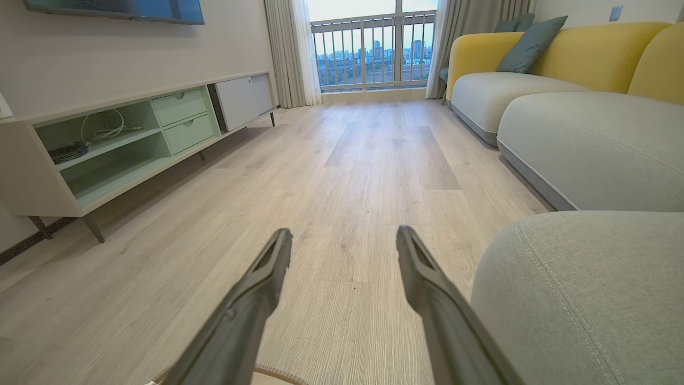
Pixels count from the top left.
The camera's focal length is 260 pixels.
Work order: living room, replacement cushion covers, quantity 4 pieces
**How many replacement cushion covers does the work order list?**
The work order lists 4 pieces.

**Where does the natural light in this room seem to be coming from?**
The window at the far end

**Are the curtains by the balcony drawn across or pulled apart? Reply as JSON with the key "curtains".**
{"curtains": "pulled apart"}

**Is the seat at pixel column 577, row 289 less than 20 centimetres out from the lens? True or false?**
False

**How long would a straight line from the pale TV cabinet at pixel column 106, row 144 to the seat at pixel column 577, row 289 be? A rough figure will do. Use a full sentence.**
The seat at pixel column 577, row 289 lies at a distance from the pale TV cabinet at pixel column 106, row 144 of about 161 centimetres.

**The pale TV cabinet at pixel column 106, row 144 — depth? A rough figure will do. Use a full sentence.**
Relative to the camera, the pale TV cabinet at pixel column 106, row 144 sits at a depth of 117 centimetres.

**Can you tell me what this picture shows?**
A low view across a living room with a wood-look floor, a grey and yellow sofa on the right, a cabinet on the left and two dark gripper fingers in the foreground.

